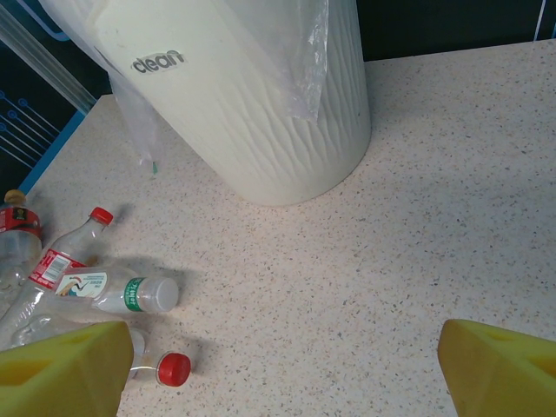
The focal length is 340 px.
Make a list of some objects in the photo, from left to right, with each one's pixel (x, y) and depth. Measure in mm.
clear plastic bottle: [20, 230], 542 mm
clear plastic bottle: [77, 248], 474 mm
clear plastic bottle: [113, 289], 394 mm
clear plastic bag: [140, 116], 350 mm
clear plastic bottle: [168, 368], 324 mm
white trash bin: [193, 61], 249 mm
clear plastic bag: [287, 38], 242 mm

